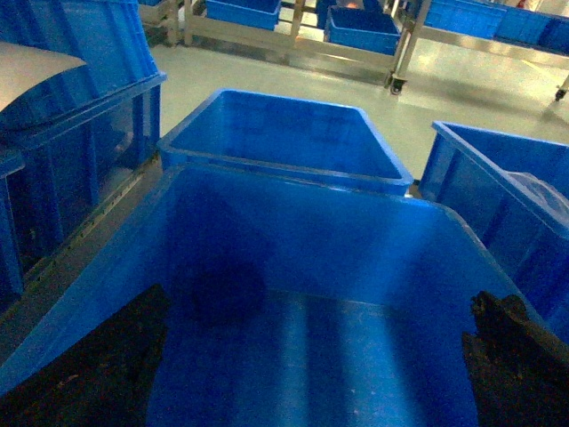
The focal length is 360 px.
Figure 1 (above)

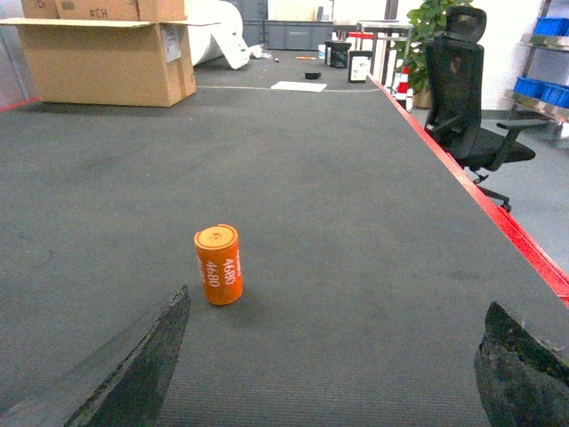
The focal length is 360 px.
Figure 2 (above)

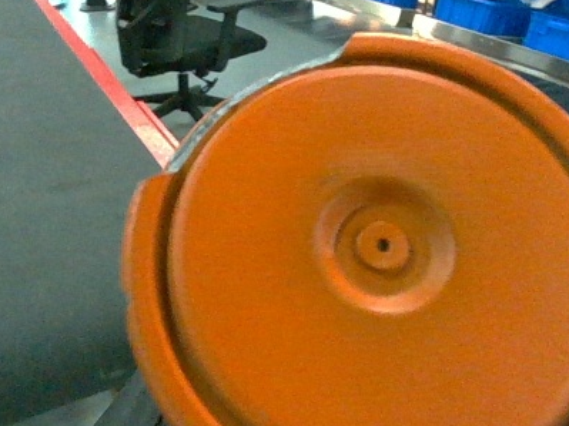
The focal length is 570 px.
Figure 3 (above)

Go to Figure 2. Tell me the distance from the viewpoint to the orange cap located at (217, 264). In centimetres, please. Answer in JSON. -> {"estimate_cm": 36.8}
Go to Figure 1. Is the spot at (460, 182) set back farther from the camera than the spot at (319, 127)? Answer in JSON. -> {"estimate": false}
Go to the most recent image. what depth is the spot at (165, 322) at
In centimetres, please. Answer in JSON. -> {"estimate_cm": 6.8}
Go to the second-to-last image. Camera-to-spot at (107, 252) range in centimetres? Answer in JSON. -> {"estimate_cm": 48.4}
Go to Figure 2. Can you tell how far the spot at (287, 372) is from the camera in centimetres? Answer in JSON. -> {"estimate_cm": 33.3}
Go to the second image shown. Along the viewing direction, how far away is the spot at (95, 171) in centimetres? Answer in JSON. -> {"estimate_cm": 72.4}
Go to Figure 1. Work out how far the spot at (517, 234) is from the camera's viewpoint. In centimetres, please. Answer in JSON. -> {"estimate_cm": 50.1}
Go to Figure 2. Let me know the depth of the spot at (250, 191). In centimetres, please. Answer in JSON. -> {"estimate_cm": 65.3}
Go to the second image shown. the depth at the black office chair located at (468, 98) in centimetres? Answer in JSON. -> {"estimate_cm": 176.8}
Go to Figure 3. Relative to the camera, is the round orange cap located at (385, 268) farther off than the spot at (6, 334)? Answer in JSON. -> {"estimate": false}
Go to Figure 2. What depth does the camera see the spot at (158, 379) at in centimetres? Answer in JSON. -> {"estimate_cm": 8.4}
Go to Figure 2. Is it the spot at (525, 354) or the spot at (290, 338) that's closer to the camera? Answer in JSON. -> {"estimate": "spot at (525, 354)"}
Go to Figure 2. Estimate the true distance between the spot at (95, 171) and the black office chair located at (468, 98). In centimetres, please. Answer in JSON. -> {"estimate_cm": 173.0}
